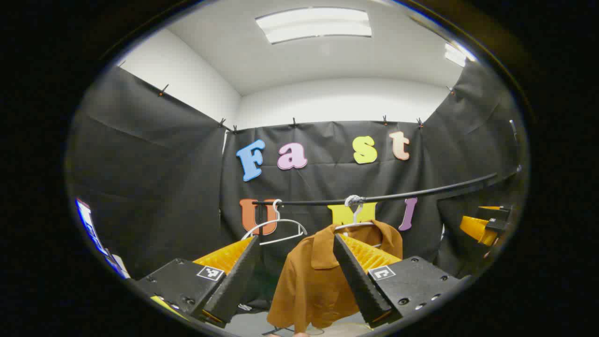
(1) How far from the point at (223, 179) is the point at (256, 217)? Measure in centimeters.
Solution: 43.2
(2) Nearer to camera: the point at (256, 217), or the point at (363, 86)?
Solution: point at (256, 217)
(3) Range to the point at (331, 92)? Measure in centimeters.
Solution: 194.1
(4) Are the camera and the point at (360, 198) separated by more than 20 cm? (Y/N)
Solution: Y
